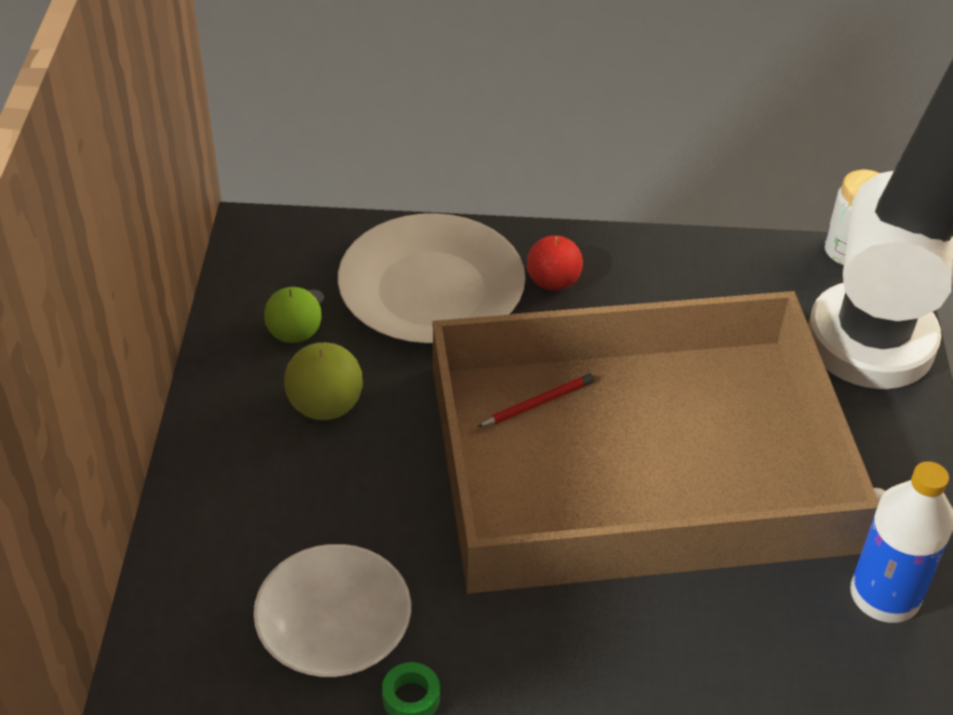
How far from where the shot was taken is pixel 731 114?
3314 millimetres

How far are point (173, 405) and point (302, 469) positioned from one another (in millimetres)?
170

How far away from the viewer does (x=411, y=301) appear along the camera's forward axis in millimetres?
1704

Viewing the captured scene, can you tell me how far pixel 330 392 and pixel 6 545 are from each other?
0.48m

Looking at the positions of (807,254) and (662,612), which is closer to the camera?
(662,612)

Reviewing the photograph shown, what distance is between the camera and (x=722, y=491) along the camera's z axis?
4.994 feet

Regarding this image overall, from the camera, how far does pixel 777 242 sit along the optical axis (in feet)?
5.87

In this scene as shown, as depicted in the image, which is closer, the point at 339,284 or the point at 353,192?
the point at 339,284

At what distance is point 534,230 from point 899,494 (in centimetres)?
62.3

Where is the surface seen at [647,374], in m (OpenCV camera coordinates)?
(0.189, 0.019, 1.632)

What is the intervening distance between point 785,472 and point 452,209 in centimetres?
163.8

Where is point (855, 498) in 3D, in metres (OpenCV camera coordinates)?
(0.375, 0.139, 1.462)

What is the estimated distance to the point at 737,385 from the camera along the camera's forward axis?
1623mm

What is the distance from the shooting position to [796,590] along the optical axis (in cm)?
144.3

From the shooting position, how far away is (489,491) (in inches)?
59.71

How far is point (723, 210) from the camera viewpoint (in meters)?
3.09

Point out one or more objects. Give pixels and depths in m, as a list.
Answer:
- marker (539, 400): 1.590 m

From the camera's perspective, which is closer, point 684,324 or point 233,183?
point 684,324
